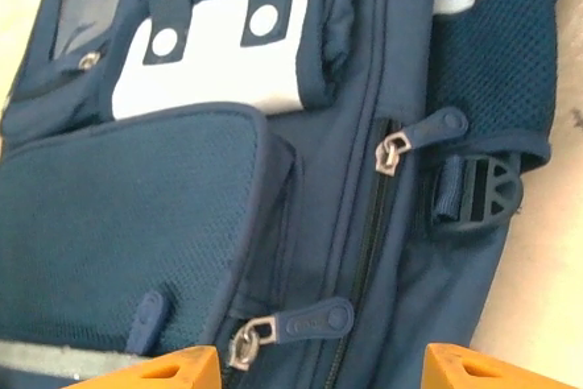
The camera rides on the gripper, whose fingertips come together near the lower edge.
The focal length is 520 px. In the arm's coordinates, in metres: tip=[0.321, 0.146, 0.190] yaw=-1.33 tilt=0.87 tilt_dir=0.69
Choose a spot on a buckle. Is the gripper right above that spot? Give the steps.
Buckle: pixel (475, 195)
Spot straight below the gripper: (499, 357)
Error right in the picture: about 0.008 m (measured parallel to the ground, though from here the point appears left of the landing spot)
Error up in the picture: about 0.063 m
Picture right, in the arm's axes = (cos(yaw), sin(yaw)) = (cos(-1.33), sin(-1.33)) = (0.238, -0.971)
Picture up, in the arm's axes = (-sin(yaw), cos(yaw)) = (0.971, 0.238)
Move = error right * picture right + error up * picture up = 0.008 * (0.238, -0.971) + 0.063 * (0.971, 0.238) = (0.063, 0.007) m
Target = tip + move = (0.321, 0.146) + (0.063, 0.007) = (0.384, 0.153) m
Length of the move = sqrt(0.063^2 + 0.007^2) = 0.063 m
Lined up (within 0.02 m)? 0.063 >= 0.02, so no
